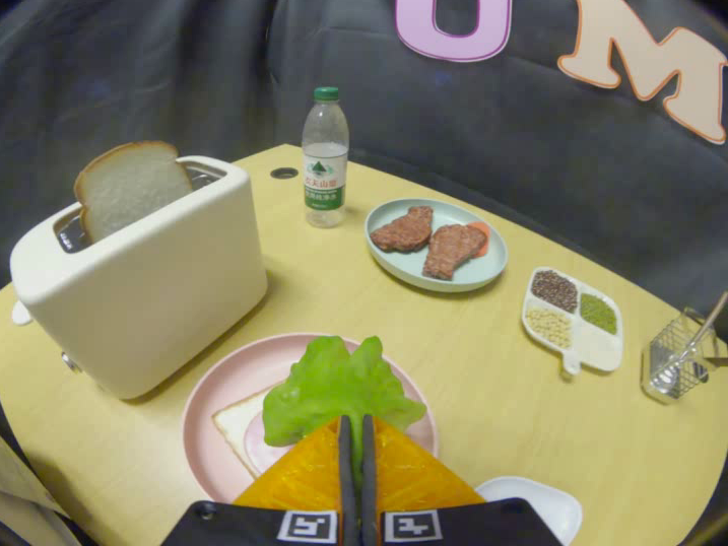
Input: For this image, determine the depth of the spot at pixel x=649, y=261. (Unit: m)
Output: 0.474 m
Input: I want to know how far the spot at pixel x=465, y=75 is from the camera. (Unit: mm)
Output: 493 mm
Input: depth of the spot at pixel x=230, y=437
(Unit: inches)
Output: 8.2 in
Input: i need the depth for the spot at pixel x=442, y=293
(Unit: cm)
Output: 39.8 cm
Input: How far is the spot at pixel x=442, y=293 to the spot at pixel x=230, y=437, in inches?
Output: 11.7 in
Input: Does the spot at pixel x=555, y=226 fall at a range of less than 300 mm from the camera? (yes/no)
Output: no
